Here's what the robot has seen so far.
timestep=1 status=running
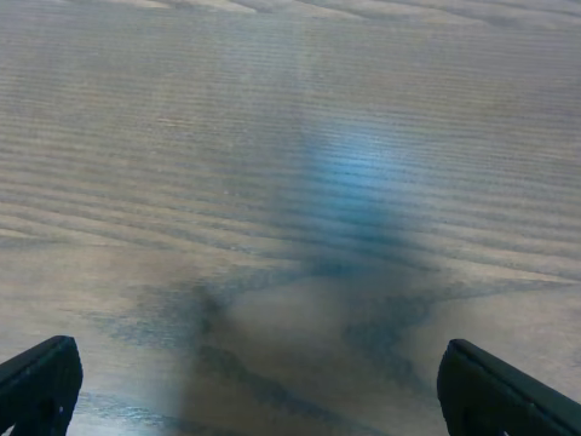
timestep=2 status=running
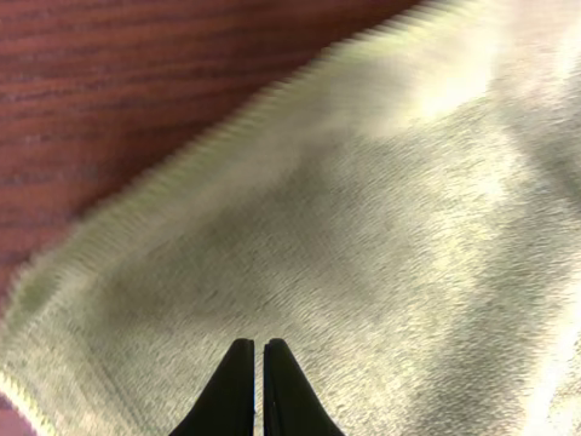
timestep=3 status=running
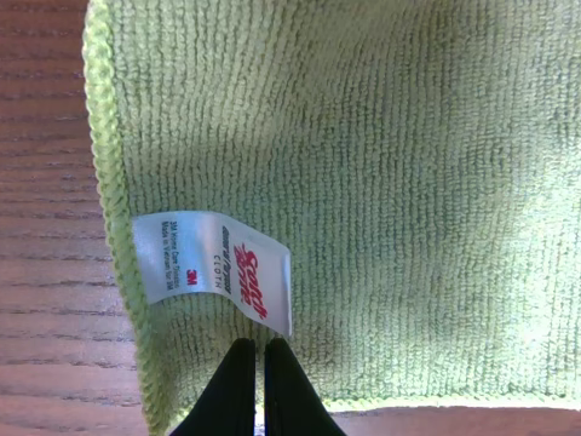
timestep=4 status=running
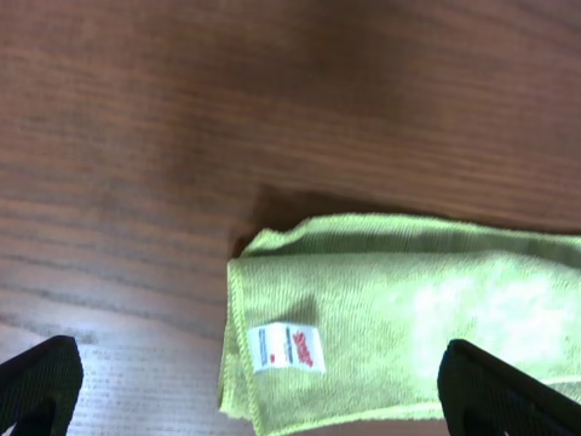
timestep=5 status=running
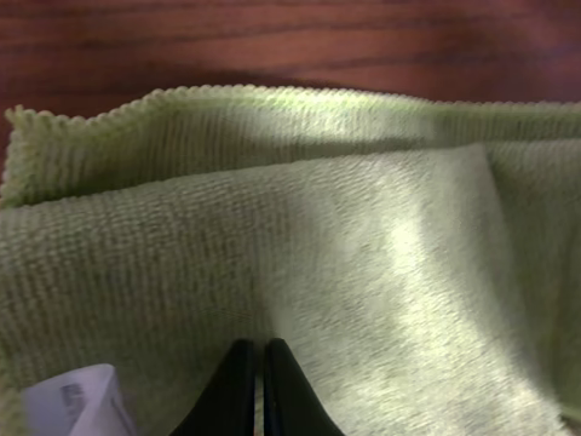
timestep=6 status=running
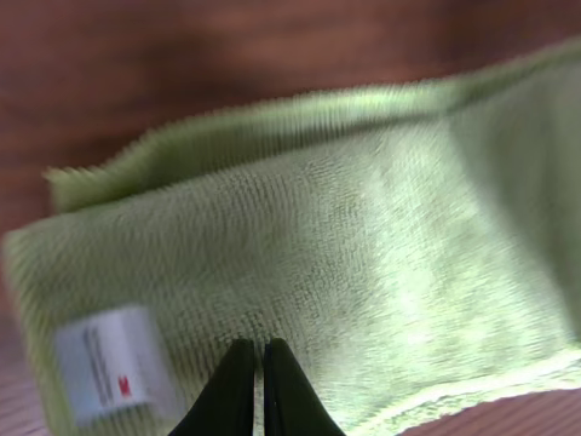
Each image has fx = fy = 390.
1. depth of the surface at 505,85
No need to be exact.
15 centimeters
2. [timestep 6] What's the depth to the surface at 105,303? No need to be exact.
9 centimeters
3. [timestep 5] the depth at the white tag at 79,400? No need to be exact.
7 centimeters
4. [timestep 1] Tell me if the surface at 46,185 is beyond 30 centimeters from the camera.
No
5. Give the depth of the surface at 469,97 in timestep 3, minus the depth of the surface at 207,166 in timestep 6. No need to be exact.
-2 centimeters
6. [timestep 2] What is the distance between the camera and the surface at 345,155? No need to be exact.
12 centimeters
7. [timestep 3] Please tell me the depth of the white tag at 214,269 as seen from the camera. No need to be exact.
9 centimeters
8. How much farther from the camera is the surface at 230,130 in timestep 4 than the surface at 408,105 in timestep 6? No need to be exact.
6 centimeters
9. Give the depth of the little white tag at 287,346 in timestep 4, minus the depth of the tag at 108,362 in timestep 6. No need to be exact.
10 centimeters
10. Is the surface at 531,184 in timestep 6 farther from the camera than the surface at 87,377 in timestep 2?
Yes
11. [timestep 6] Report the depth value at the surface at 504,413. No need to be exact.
15 centimeters
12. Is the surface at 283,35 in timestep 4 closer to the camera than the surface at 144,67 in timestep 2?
No
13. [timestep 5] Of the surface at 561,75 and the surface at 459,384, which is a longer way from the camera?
The surface at 561,75
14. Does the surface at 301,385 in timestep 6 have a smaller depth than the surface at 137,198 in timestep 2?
Yes
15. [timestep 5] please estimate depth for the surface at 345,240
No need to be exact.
10 centimeters
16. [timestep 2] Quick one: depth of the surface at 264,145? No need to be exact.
12 centimeters
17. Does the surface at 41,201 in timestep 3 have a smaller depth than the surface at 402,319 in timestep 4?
Yes
